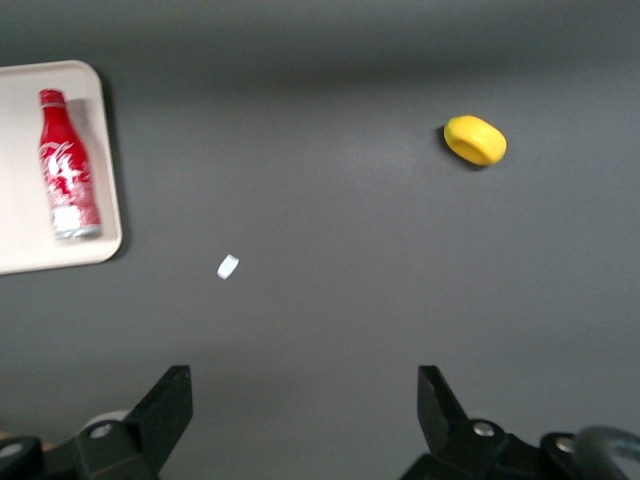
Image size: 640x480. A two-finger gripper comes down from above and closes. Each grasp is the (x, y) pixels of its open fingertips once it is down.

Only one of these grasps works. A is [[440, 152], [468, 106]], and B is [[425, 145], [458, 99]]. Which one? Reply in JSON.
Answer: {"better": "A", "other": "slips"}

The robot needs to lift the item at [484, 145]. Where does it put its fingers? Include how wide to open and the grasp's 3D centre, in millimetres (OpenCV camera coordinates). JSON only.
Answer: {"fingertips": [[459, 166], [484, 115]], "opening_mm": 78, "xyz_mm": [198, -134, 516]}

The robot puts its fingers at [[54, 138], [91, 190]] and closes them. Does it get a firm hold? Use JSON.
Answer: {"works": false, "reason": "too_narrow"}

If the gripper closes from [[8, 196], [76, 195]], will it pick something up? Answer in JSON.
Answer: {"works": false, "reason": "finger_hits_object"}

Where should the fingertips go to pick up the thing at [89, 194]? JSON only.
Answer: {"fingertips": [[42, 178], [109, 181]]}

